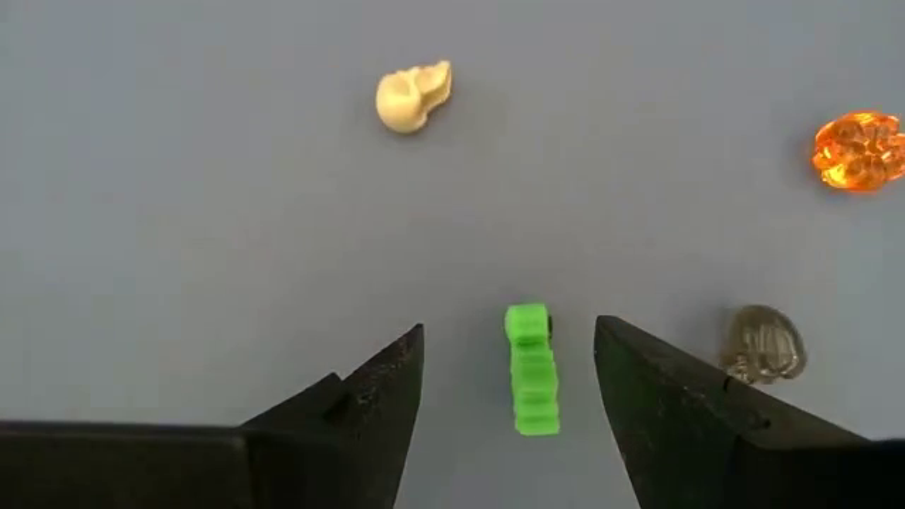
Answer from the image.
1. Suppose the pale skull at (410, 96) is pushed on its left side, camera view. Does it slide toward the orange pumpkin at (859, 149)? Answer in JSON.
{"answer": "yes"}
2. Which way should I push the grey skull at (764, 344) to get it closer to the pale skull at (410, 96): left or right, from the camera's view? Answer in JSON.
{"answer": "left"}
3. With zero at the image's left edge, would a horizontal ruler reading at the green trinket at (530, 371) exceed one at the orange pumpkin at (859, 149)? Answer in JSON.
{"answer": "no"}
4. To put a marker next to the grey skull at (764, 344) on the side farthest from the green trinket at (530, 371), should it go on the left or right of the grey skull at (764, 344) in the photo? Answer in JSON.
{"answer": "right"}
